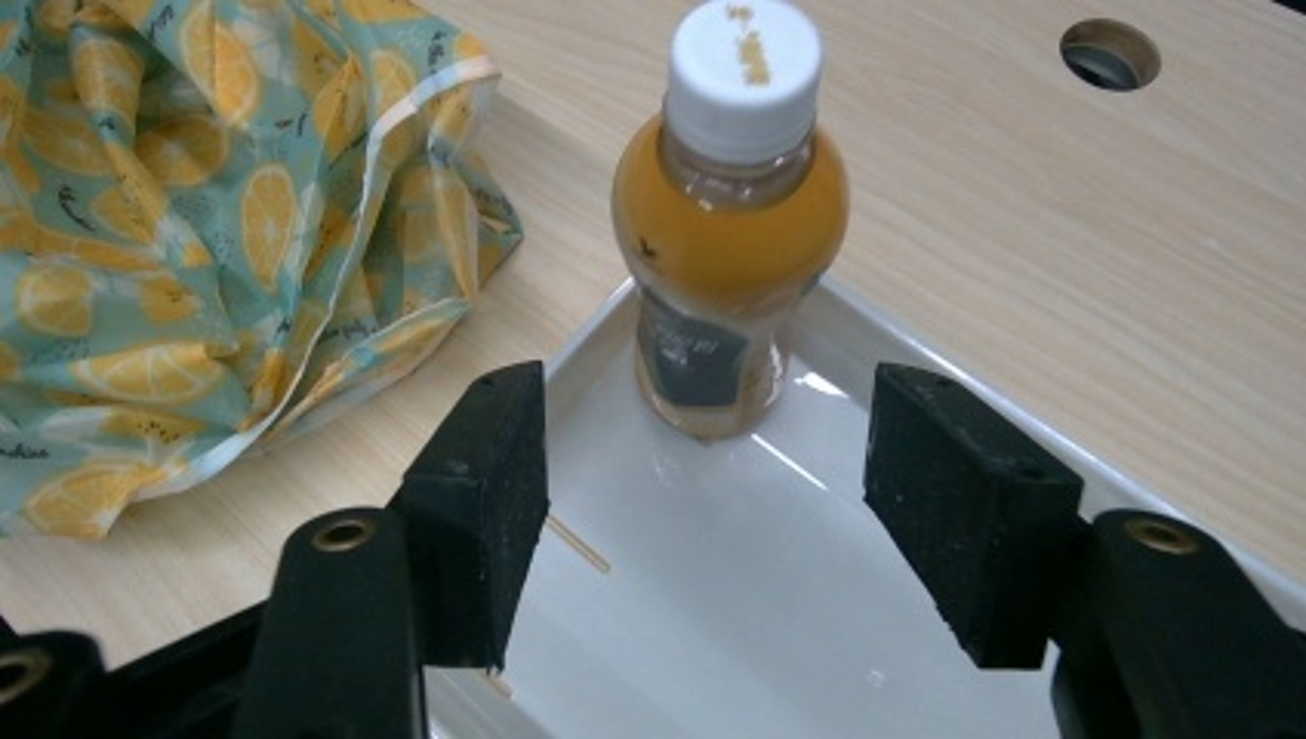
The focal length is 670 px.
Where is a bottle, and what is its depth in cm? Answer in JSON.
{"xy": [728, 183], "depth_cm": 14.1}
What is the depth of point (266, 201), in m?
0.266
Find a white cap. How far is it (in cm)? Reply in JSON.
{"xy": [746, 44], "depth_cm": 12.7}
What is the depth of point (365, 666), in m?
0.051
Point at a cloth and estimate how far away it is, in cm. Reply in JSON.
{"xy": [260, 226], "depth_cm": 27.1}
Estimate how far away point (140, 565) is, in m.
0.262
